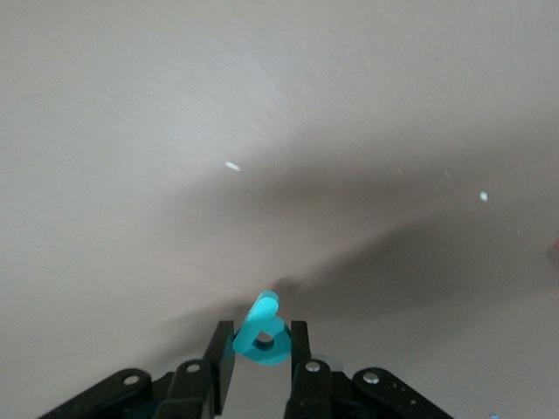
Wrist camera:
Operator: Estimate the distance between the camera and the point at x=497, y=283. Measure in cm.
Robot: Its depth is about 17.7 cm.
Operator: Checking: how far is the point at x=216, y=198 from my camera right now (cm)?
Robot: Approximately 16.8 cm.
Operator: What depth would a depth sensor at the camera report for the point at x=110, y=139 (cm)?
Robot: 16.2 cm.
